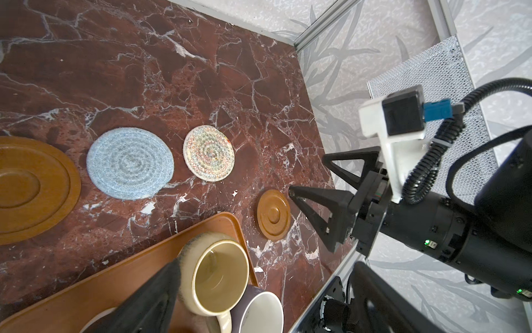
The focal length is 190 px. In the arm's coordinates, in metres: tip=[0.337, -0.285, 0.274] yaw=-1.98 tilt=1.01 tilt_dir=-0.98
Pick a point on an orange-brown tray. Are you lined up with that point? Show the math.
Orange-brown tray: pixel (61, 313)
Spot straight below the gripper: (152, 248)
Offset right in the image ≈ -0.078 m
Offset up in the image ≈ -0.062 m
Image right, in the arm's axes = (cos(yaw), sin(yaw)) = (cos(-1.98), sin(-1.98)) = (-0.398, -0.917)
Image up, in the arm's axes = (-sin(yaw), cos(yaw)) = (0.917, -0.398)
Move = offset right · image right + offset up · image up = -0.078 · (-0.398, -0.917) + (-0.062) · (0.917, -0.398) = (-0.026, 0.096) m
New position = tip + move = (0.337, -0.285) + (-0.026, 0.096) = (0.311, -0.189) m
Length of the move = √((-0.026)² + 0.096²) = 0.099 m
Lined up (within 0.02 m)? 0.099 ≥ 0.02, so no
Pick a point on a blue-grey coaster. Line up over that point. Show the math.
Blue-grey coaster: pixel (130, 158)
Spot straight below the gripper: (152, 248)
Offset right in the image ≈ -0.047 m
Offset up in the image ≈ 0.118 m
Image right, in the arm's axes = (cos(yaw), sin(yaw)) = (cos(-1.98), sin(-1.98)) = (-0.398, -0.917)
Image up, in the arm's axes = (-sin(yaw), cos(yaw)) = (0.917, -0.398)
Move = offset right · image right + offset up · image up = -0.047 · (-0.398, -0.917) + 0.118 · (0.917, -0.398) = (0.127, -0.004) m
New position = tip + move = (0.337, -0.285) + (0.127, -0.004) = (0.464, -0.289) m
Length of the move = √(0.127² + (-0.004)²) = 0.127 m
Lined up to begin with (within 0.02 m)? 0.127 ≥ 0.02, so no
